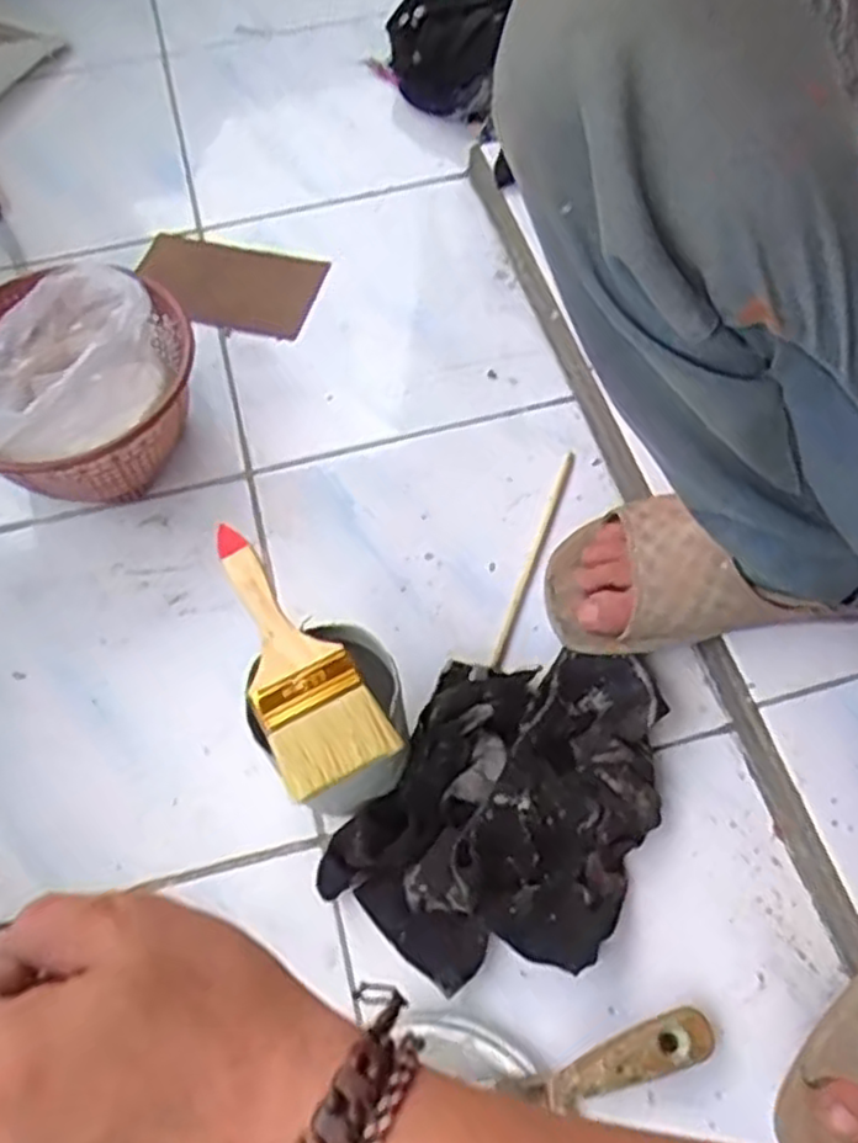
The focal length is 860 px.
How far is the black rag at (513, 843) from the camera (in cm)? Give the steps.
Edge pixels: (334, 832), (653, 830)
Actual size across the line of sight ≈ 20.3 cm
Size in the image = √((653 − 334)² + (832 − 830)²) = 319 px
Depth = focal length × actual size ÷ size in the image = 860 × 20.3 ÷ 319 = 54.7 cm
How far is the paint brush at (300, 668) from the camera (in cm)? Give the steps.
Edge pixels: (220, 524), (355, 774)
Actual size across the line of sight ≈ 15.8 cm
Size in the image = √((355 − 220)² + (774 − 524)²) = 284 px
Depth = focal length × actual size ÷ size in the image = 860 × 15.8 ÷ 284 = 47.8 cm
